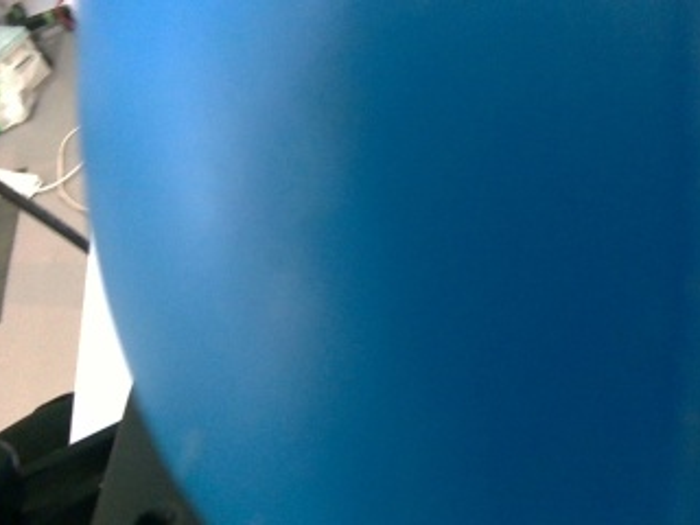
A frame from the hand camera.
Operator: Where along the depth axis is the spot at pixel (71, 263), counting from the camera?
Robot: ~131.5 centimetres
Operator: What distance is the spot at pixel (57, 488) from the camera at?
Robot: ~6.8 centimetres
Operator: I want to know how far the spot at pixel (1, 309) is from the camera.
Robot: ~125.4 centimetres
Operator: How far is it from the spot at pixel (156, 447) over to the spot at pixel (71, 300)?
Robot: ~136.1 centimetres
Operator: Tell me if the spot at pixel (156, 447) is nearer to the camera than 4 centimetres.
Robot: no
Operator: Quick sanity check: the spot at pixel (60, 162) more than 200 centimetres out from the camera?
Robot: no
